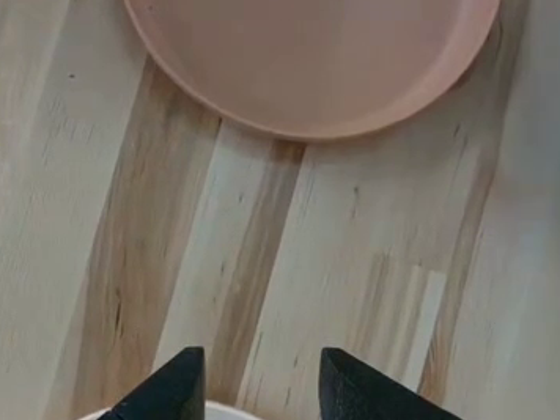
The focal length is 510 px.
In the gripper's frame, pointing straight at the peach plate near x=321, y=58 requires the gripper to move up.
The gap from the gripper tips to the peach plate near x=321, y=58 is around 202 mm.
